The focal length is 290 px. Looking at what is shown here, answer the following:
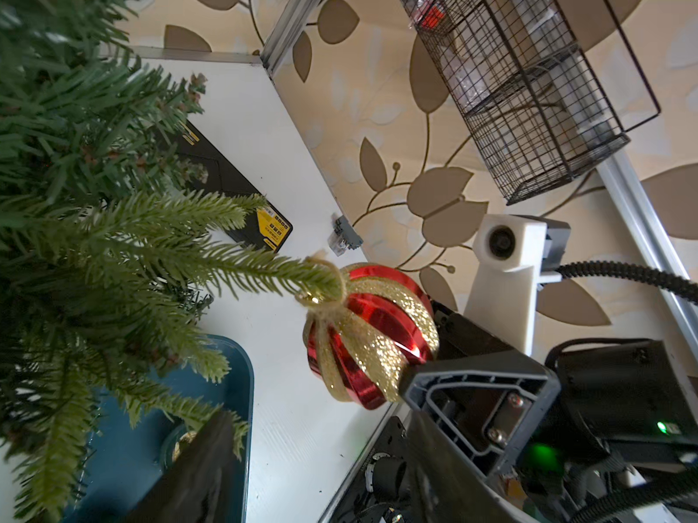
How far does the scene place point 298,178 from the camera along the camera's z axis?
0.582 meters

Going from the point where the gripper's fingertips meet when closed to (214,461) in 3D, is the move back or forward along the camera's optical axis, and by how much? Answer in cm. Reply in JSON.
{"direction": "back", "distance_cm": 2.1}

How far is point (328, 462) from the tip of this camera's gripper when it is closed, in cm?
42.2

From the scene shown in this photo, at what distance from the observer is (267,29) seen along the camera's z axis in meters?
0.587

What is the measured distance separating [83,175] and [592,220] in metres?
0.597

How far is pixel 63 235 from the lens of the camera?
0.335 ft

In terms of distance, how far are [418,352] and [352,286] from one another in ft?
0.139

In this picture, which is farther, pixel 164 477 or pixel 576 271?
pixel 576 271

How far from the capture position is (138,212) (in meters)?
0.116

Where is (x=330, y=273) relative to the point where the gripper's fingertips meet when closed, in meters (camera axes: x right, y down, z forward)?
(0.001, -0.045, 0.032)

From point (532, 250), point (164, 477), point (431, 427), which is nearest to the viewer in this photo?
point (164, 477)

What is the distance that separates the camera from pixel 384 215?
67.0 centimetres

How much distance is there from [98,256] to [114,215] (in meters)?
0.017

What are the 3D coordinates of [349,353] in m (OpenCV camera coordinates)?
(0.000, 0.041, 0.140)

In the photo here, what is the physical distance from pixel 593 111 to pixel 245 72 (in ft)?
1.903

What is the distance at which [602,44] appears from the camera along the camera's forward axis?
15.32 inches

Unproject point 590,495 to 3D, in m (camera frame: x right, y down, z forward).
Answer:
(0.178, 0.163, 0.236)

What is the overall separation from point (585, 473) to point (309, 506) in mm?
337

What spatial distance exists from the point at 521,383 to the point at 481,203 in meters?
0.442

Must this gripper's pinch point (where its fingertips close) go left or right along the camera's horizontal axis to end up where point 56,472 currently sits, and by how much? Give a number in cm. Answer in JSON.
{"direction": "left", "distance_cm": 10.0}

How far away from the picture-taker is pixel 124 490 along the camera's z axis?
27.7 cm

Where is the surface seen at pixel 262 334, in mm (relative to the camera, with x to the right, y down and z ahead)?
(-133, 105, 432)

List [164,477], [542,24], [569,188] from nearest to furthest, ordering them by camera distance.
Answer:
[164,477]
[542,24]
[569,188]

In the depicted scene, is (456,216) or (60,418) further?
(456,216)

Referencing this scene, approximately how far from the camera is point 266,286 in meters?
0.128

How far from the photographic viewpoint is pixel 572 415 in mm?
219

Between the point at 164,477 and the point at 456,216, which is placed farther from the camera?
the point at 456,216
